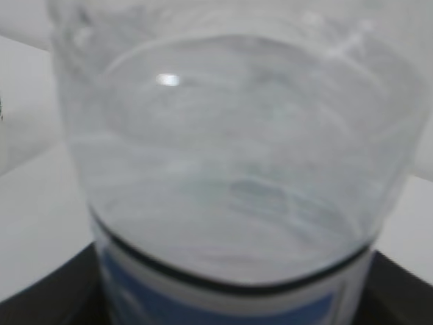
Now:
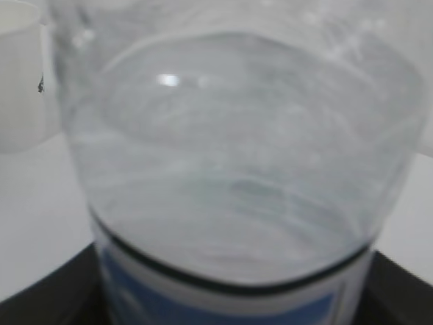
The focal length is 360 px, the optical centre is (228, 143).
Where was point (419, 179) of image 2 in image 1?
[426, 210]
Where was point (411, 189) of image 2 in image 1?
[417, 223]
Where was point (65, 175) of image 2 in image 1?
[22, 215]
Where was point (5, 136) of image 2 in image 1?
out of view
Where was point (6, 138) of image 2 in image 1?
out of view
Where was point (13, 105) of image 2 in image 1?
out of view
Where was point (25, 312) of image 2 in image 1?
on the gripper
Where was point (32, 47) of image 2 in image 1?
out of view
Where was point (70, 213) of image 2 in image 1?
[22, 264]
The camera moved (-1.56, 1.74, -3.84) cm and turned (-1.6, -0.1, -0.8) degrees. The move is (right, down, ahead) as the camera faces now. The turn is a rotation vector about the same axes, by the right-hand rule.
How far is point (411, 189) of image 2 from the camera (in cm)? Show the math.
Same point in image 1: (417, 223)
Lens distortion: small
With the camera's turn undone = (417, 223) rotated by (1.6, 0.1, 0.8) degrees = (416, 215)
Shift in y = 215 − 189 = 26 px
Pixels from centre = 215 − 143 = 72 px
Depth = (focal length × move down − pixels from centre × move ahead) ÷ shift = (360 × 1.74 − 72 × (-3.84)) ÷ 26 = (626.4 − (-276.48)) ÷ 26 = 902.88 ÷ 26 = 34.7 cm
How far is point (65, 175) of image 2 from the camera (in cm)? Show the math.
Same point in image 1: (22, 215)
Lens distortion: small
With the camera's turn undone = (22, 215) rotated by (1.6, 0.1, 0.8) degrees = (23, 202)
Shift in x = 23 − 65 = -42 px
Pixels from centre = 23 − 228 = -205 px
Depth = (focal length × move right − pixels from centre × move ahead) ÷ shift = (360 × (-1.56) − (-205) × (-3.84)) ÷ (-42) = (-561.6 − 787.2) ÷ (-42) = -1348.8 ÷ (-42) = 32.1 cm
